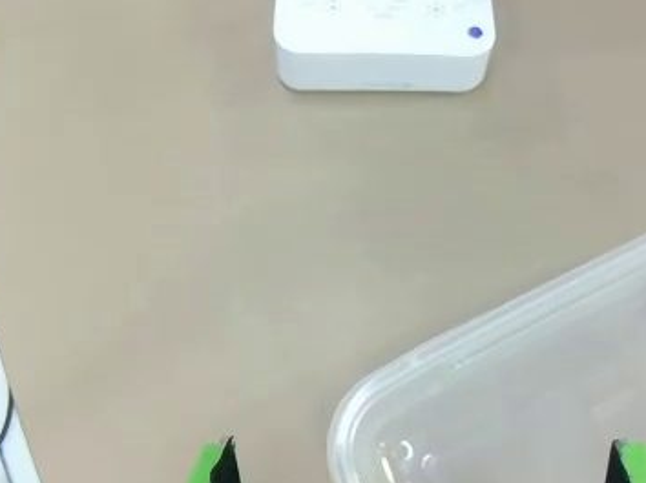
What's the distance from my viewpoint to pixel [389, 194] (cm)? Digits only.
40.5
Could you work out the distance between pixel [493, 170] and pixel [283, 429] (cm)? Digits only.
20.4
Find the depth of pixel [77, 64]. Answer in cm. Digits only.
44.4
